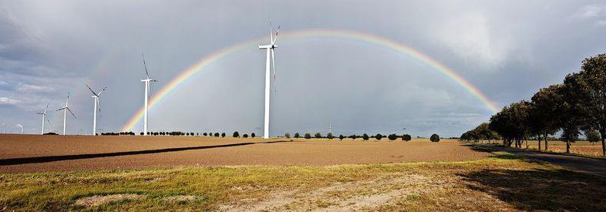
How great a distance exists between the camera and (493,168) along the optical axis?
3156 cm

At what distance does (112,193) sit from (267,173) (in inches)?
451

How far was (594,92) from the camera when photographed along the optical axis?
5257 centimetres

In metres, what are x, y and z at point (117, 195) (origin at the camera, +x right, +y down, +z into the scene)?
(-8.13, 3.92, 16.39)

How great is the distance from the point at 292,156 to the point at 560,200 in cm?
3752

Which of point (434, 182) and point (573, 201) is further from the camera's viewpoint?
point (434, 182)

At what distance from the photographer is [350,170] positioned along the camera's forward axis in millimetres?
28119

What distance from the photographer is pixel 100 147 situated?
63.3 metres

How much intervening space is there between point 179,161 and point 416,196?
2924 centimetres

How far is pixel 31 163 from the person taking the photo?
3433 cm

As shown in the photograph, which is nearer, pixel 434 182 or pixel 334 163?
pixel 434 182

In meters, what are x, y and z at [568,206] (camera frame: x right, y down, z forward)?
(10.36, 3.91, 14.63)

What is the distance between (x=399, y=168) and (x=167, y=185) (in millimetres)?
18282

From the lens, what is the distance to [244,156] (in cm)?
4981

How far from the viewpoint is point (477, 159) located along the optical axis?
42.2 metres

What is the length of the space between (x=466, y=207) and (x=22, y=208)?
16.3 m

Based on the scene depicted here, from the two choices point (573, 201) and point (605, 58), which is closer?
point (573, 201)

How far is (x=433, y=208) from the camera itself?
14.3 meters

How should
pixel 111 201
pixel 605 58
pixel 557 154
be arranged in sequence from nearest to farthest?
pixel 111 201 → pixel 605 58 → pixel 557 154

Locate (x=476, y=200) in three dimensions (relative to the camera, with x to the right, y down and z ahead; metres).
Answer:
(7.45, 4.06, 16.06)

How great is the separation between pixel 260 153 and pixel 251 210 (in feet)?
144

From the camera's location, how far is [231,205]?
14828mm

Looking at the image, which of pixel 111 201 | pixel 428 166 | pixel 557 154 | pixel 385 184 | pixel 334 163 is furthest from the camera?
pixel 557 154
